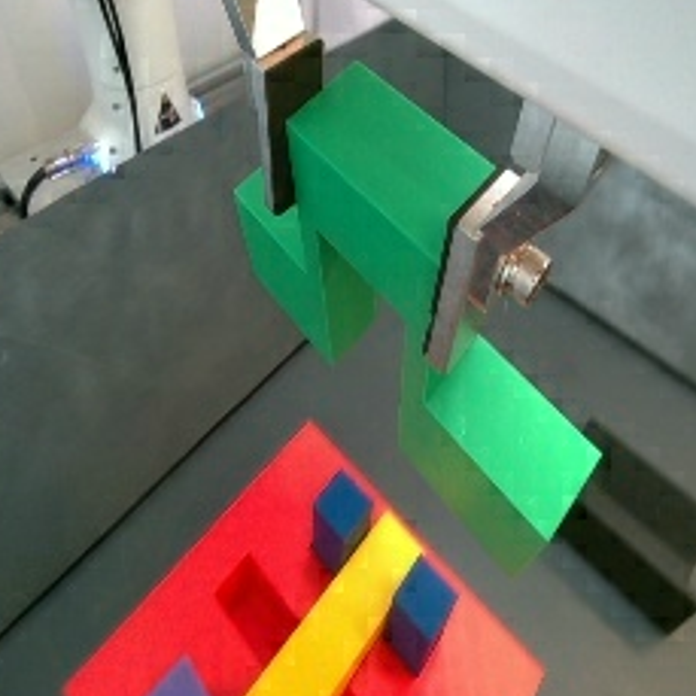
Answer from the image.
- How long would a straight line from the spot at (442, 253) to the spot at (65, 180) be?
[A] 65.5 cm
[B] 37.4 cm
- A
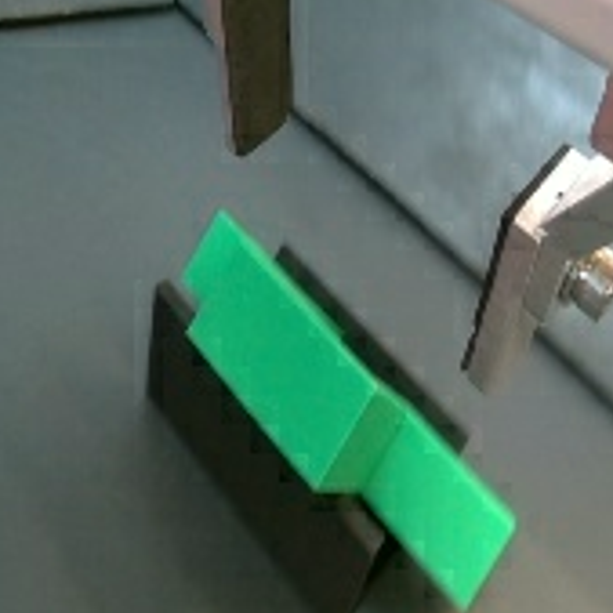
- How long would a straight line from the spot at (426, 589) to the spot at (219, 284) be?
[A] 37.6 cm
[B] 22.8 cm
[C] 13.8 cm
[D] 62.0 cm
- C
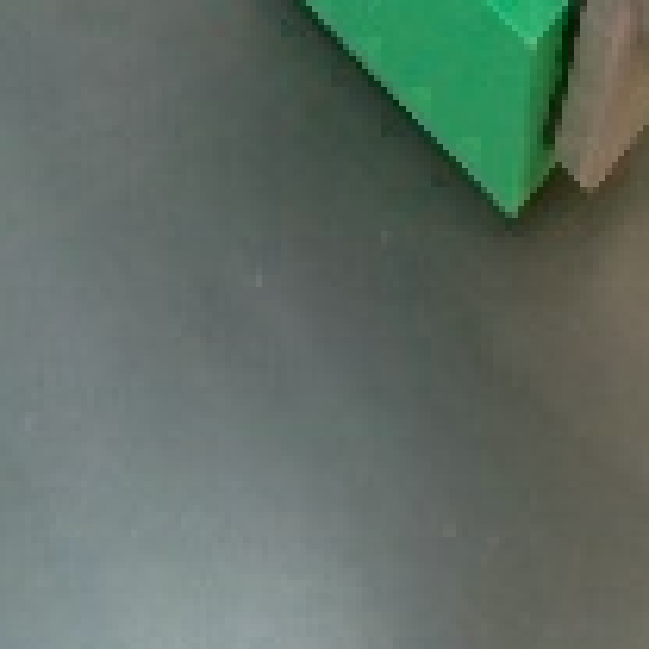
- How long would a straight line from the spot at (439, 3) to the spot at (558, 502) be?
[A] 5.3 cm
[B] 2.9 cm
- A
